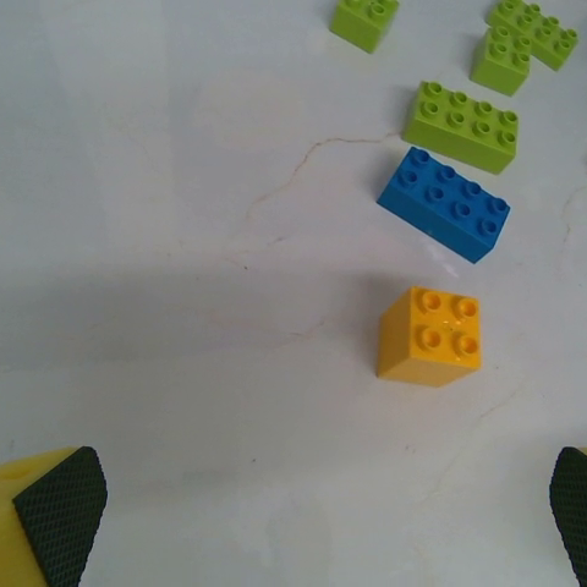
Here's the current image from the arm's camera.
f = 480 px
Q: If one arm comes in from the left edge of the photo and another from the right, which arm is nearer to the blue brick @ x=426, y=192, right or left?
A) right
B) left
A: A)
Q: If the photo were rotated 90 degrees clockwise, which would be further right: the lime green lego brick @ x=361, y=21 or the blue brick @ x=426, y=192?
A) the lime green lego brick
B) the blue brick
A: A)
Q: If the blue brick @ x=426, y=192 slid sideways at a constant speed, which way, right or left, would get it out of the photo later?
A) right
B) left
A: B)
